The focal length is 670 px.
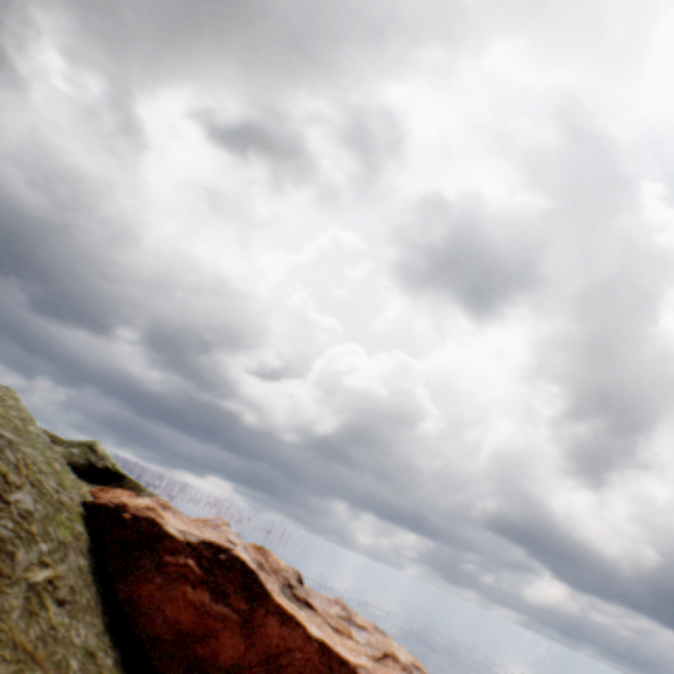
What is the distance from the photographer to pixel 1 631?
3007 centimetres

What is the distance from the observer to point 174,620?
129 feet

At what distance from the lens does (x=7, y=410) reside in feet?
143

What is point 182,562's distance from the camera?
41287mm

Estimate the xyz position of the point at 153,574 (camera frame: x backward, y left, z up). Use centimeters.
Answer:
(-4047, 1051, -1417)

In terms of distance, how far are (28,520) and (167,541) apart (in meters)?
8.49

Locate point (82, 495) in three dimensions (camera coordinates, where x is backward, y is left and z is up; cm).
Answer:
(-4306, 1537, -996)

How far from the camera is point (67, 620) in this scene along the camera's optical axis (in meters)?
34.1

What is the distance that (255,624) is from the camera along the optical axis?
39865 mm

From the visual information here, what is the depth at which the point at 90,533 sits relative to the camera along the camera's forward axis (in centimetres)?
4096

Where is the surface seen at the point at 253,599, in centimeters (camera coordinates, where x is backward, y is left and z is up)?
(-4071, 476, -1601)

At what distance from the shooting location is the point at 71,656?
32.6m

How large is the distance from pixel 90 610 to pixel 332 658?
14.5 meters

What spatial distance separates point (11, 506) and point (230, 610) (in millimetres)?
13535

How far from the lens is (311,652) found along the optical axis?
40.1m
